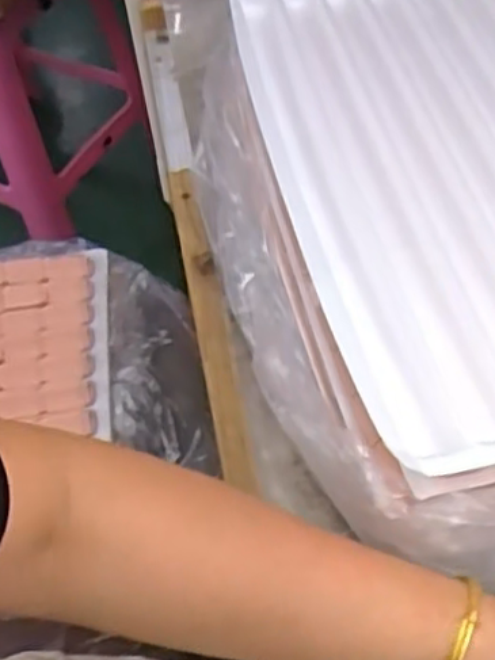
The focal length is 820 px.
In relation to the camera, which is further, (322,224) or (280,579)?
(322,224)

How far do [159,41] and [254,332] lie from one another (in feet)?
1.351

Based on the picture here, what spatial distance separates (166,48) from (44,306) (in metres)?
0.270

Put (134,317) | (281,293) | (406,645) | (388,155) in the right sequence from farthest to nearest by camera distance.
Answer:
(134,317), (388,155), (281,293), (406,645)

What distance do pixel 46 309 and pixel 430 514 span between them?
50.9 cm

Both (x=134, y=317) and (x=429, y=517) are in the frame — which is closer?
(x=429, y=517)

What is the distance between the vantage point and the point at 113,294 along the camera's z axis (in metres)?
0.832

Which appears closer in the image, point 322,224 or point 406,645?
point 406,645

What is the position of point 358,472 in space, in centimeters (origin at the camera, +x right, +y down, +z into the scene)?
(5.2, 6.6, 37.9)

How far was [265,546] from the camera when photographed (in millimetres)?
355

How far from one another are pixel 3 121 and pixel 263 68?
2.778 ft

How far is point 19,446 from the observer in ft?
1.167

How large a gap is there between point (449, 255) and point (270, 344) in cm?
38.4

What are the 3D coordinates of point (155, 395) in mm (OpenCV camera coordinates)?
(-83, 59, 766)

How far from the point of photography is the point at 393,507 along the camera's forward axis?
0.372 m

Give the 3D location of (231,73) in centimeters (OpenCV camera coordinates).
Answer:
(-1.1, -18.4, 58.6)

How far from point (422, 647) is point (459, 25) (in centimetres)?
48.9

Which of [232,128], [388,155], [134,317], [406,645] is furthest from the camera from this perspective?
[134,317]

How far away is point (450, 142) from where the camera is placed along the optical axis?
73.5 centimetres

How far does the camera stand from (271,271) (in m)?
0.535

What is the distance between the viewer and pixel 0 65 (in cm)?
127.0

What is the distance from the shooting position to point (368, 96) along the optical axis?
2.225 feet

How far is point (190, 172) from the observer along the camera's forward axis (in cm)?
60.7
